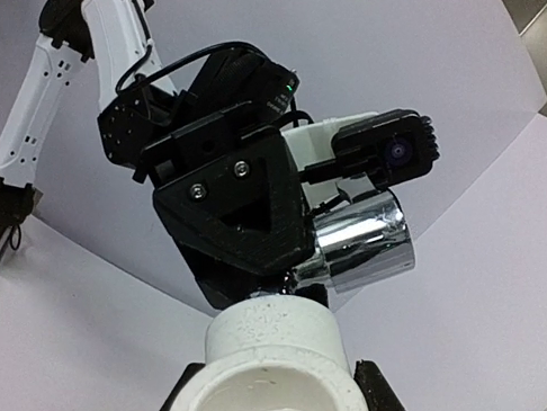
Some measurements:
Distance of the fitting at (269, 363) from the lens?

0.067 m.

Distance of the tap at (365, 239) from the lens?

0.121 m.

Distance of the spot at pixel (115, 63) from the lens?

0.313 m.

